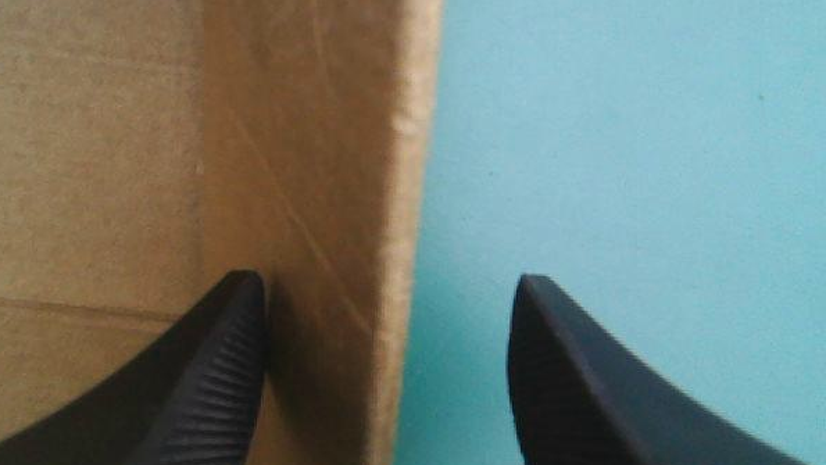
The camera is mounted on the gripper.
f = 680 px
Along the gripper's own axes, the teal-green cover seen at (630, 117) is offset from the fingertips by 8 centimetres right, 0 centimetres up and 11 centimetres forward.
